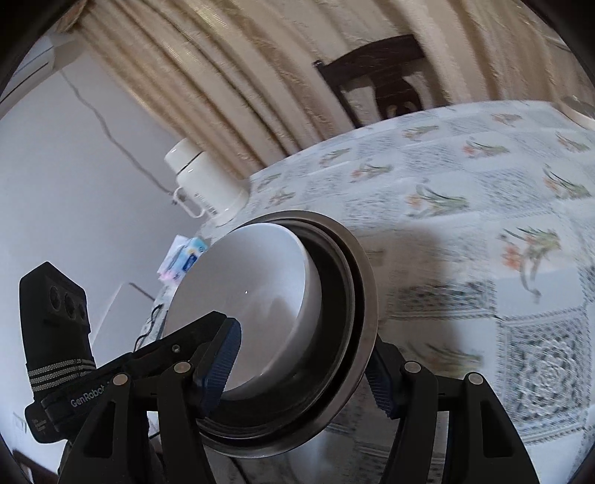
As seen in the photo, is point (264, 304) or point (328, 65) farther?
point (328, 65)

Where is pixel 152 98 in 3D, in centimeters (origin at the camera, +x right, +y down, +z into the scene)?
(-73.0, -80.9, 73.9)

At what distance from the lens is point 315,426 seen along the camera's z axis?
77 millimetres

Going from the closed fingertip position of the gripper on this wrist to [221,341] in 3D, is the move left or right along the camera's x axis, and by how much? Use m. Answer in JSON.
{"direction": "left", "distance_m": 0.035}

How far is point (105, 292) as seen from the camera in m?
0.734

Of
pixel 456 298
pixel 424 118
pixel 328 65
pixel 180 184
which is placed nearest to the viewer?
pixel 456 298

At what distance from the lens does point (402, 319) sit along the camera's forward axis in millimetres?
177

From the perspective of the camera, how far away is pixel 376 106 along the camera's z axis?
0.623 m

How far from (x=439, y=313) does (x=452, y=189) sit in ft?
0.538

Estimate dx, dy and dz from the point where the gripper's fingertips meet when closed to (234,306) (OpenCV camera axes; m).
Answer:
(-0.050, -0.003, 0.037)

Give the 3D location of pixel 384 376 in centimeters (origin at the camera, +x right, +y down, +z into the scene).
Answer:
(3.2, 4.2, 7.3)

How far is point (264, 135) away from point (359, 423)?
937 mm

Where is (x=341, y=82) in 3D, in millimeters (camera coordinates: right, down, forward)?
(143, -601, 584)

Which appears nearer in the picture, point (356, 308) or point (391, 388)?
point (391, 388)

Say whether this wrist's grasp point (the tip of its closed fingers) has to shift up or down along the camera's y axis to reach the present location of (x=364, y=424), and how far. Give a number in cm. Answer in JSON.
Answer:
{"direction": "down", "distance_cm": 8.7}

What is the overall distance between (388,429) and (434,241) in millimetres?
179

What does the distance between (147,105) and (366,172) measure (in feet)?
3.799

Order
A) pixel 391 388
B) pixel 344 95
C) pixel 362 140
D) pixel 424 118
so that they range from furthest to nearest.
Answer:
pixel 344 95, pixel 362 140, pixel 424 118, pixel 391 388

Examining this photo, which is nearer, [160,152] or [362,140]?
[362,140]

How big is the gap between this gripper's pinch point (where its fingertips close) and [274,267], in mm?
45

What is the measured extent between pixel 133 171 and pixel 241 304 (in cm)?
112.5

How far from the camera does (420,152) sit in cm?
30.6

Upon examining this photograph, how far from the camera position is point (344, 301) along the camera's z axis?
0.105m

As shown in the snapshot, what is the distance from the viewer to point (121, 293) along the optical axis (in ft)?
2.590

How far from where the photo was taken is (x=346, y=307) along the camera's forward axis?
0.103 metres

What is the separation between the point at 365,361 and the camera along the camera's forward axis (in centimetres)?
8.5

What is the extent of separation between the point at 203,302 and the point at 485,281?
0.763ft
